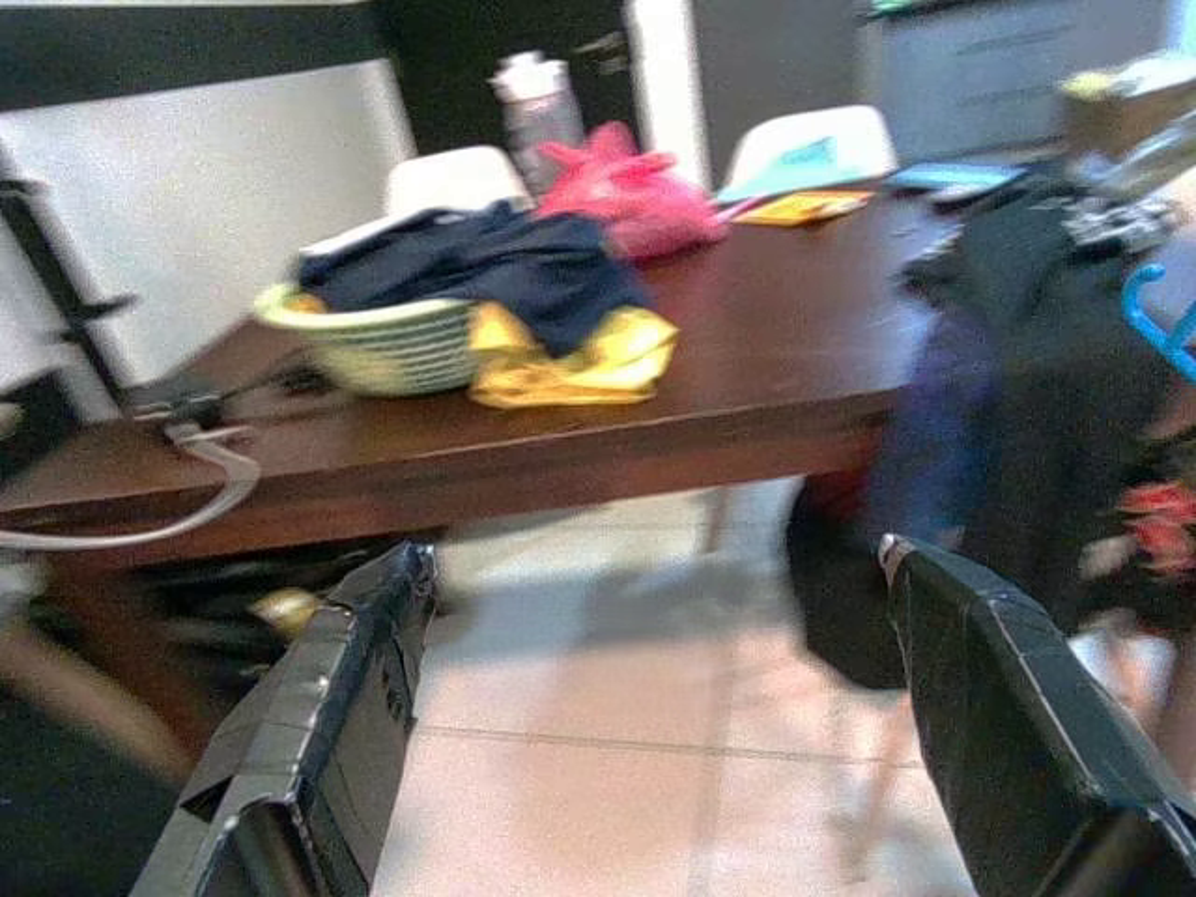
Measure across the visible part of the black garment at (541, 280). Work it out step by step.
True span ≈ 24.2 cm
Edge pixels: (358, 243), (649, 303)
Apparent span = √((649 − 358)² + (303 − 243)²) = 297 px
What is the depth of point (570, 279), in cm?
56.8
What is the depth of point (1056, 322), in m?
0.49
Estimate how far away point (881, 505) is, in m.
0.52
